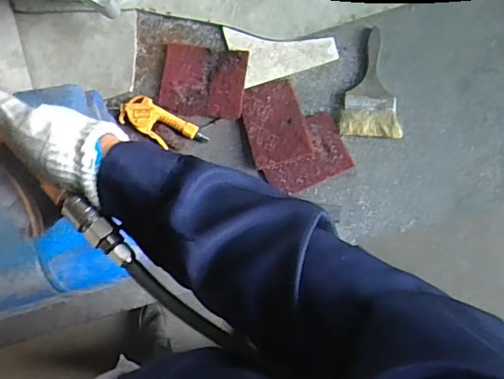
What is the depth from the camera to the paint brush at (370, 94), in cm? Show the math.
Edge pixels: (374, 26), (397, 138)
Real span across the view ≈ 21.2 cm
Apparent span = √((397 − 374)² + (138 − 26)²) = 114 px
Focal length ≈ 500 px
Depth = focal length × real span ÷ apparent span = 500 × 21.2 ÷ 114 = 93.0 cm
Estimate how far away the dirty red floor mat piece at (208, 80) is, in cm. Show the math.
Edge pixels: (161, 79), (244, 89)
Real span across the view ≈ 15.4 cm
Apparent span = √((244 − 161)² + (89 − 79)²) = 84 px
Depth = focal length × real span ÷ apparent span = 500 × 15.4 ÷ 84 = 91.7 cm
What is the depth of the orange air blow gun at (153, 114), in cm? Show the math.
Edge pixels: (131, 97), (207, 141)
Real span across the view ≈ 15.8 cm
Apparent span = √((207 − 131)² + (141 − 97)²) = 88 px
Depth = focal length × real span ÷ apparent span = 500 × 15.8 ÷ 88 = 89.8 cm
